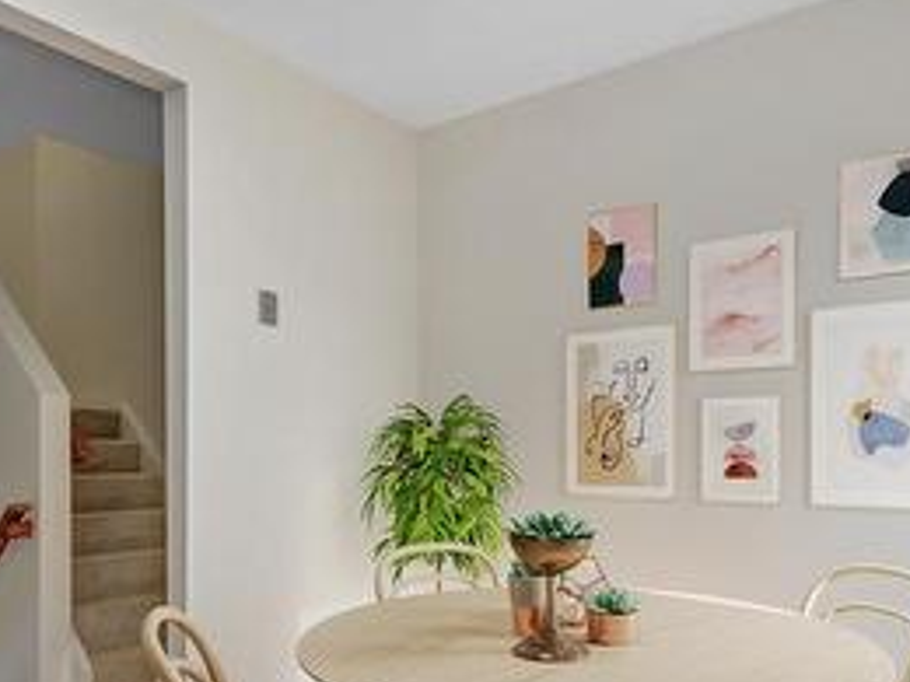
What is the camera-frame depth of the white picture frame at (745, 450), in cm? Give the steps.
Opposite edges: (744, 396), (744, 504)
Real size across the line of sight ≈ 38.1 cm
Apparent size = 504 - 396 = 108 px
Focal length ≈ 790 px
Distance from the camera = focal length · real size / apparent size = 790 · 38.1 / 108 = 278.7 cm
